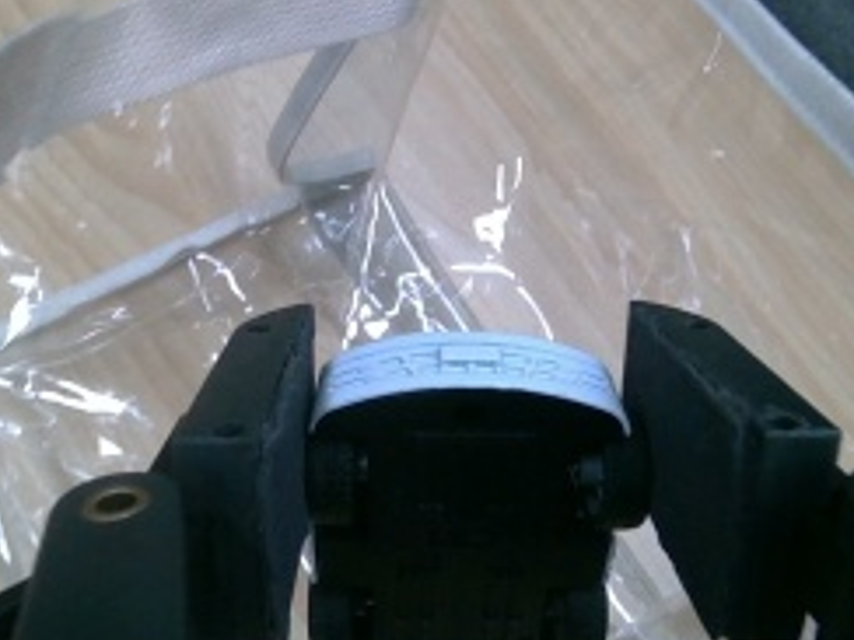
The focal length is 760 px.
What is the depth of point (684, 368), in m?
0.083
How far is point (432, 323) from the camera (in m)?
0.314
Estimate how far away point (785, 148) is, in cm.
39.2
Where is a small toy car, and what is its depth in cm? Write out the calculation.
Pixel: (463, 480)
Edges: (313, 514), (617, 514)
Size in the image = 617 - 313 = 304 px
Real size: about 3.6 cm
Distance from the camera = focal length * real size / size in the image = 760 * 3.6 / 304 = 9.0 cm
